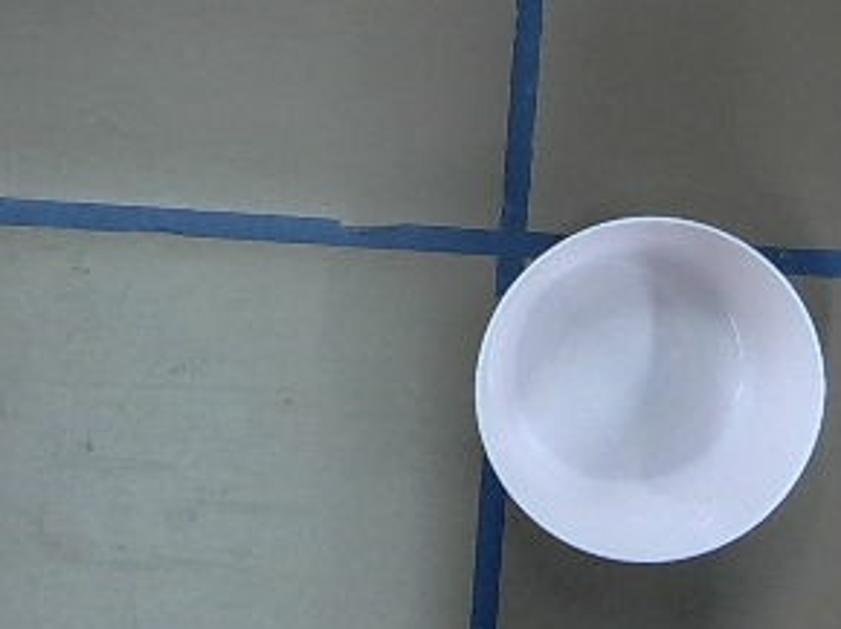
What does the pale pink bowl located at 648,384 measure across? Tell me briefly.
Maybe 11.9 cm.

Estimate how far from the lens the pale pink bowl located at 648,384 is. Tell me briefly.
The depth is 50.1 cm.

